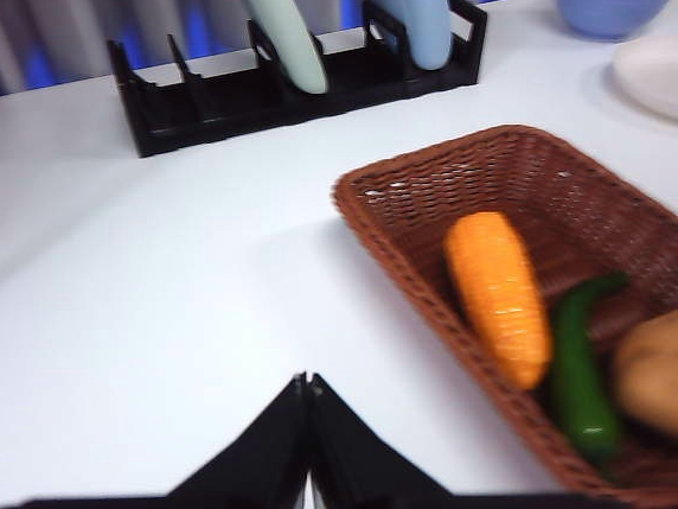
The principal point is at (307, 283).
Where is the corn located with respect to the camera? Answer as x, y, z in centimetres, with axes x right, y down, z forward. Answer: [11.6, -1.9, 35.0]
